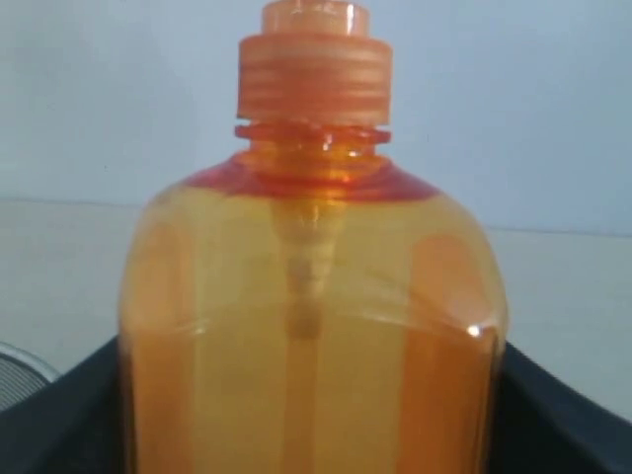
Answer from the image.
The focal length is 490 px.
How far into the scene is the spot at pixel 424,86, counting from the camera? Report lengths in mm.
460 mm.
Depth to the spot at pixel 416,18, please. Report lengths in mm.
432 mm.
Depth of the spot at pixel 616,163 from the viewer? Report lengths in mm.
484 mm.
